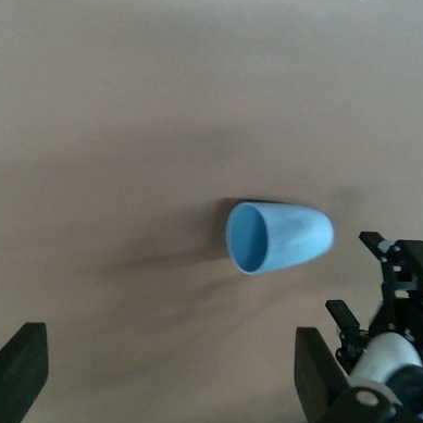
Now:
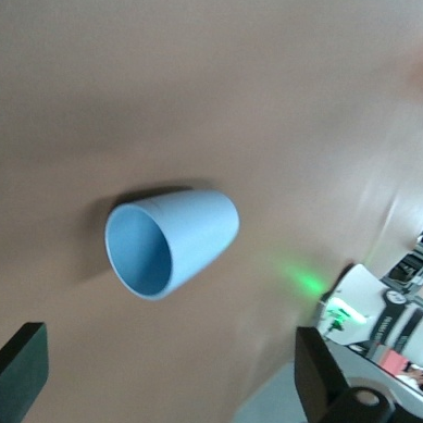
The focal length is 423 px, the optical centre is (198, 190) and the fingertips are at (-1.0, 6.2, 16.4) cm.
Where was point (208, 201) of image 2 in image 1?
[308, 214]
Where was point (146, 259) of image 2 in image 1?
[253, 245]
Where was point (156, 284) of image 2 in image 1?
[254, 264]
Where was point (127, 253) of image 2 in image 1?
[241, 237]
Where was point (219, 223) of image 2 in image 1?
[314, 232]
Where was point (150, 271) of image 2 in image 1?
[253, 254]
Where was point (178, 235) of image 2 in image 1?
[277, 230]
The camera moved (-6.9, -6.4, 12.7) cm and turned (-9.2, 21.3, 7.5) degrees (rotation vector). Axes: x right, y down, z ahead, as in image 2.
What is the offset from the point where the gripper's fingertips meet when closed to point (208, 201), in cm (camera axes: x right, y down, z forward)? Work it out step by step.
Same point in image 1: (308, 214)
Lens distortion: small
With the camera's turn undone = (308, 214) rotated by (9.2, -21.3, -7.5) degrees = (146, 142)
Parallax in x = 146 - 208 = -62 px
Pixels from centre = 146 - 198 = -52 px
Depth = (focal length * move right - pixels from centre * move ahead) / parallax = (423 * (-6.9) - (-52) * 12.7) / (-62) = (-2918.7 - (-660.4)) / (-62) = -2258.3 / (-62) = 36.4 cm
Right of the camera = (x - centre x) * depth / focal length = (208 - 198) * 36.4 / 423 = 0.9 cm
Down from the camera = (y - centre y) * depth / focal length = (201 - 190) * 36.4 / 423 = 0.9 cm
Offset = (right, down, depth) - fingertips = (0.9, 0.9, 36.4) - (-1.0, 6.2, 16.4) = (1.9, -5.3, 20.0) cm
Between the fingers? no
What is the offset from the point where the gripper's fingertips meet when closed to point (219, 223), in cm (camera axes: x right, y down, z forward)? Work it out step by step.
Same point in image 1: (314, 232)
Lens distortion: small
With the camera's turn undone = (314, 232) rotated by (9.2, -21.3, -7.5) degrees = (154, 158)
Parallax in x = 154 - 219 = -65 px
Pixels from centre = 154 - 198 = -44 px
Depth = (focal length * move right - pixels from centre * move ahead) / parallax = (423 * (-6.9) - (-44) * 12.7) / (-65) = (-2918.7 - (-558.8)) / (-65) = -2359.9 / (-65) = 36.3 cm
Right of the camera = (x - centre x) * depth / focal length = (219 - 198) * 36.3 / 423 = 1.8 cm
Down from the camera = (y - centre y) * depth / focal length = (223 - 190) * 36.3 / 423 = 2.8 cm
Offset = (right, down, depth) - fingertips = (1.8, 2.8, 36.3) - (-1.0, 6.2, 16.4) = (2.8, -3.4, 19.9) cm
Between the fingers? no
